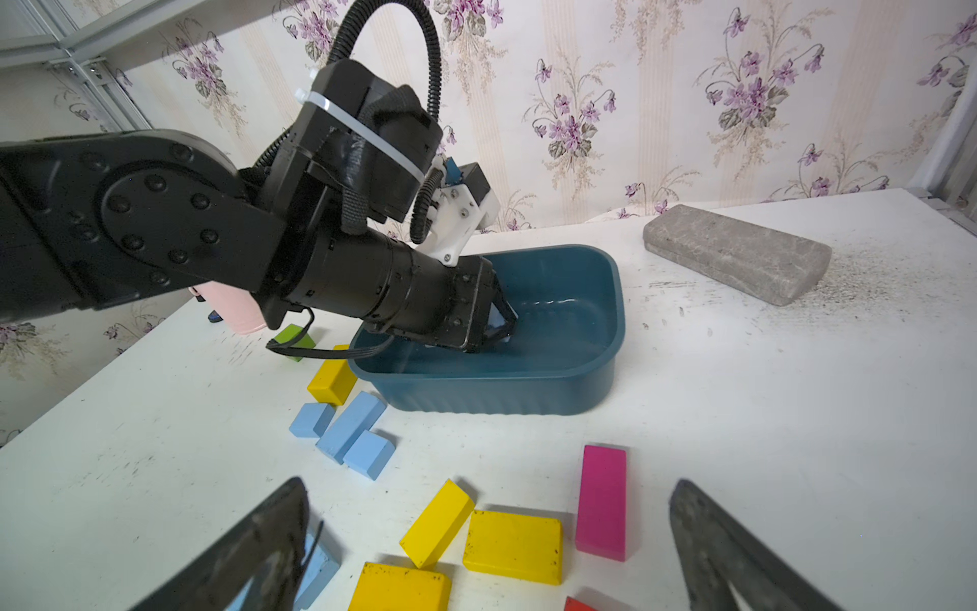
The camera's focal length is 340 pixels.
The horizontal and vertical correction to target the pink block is three inches to the right and five inches down.
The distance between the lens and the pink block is nine inches.
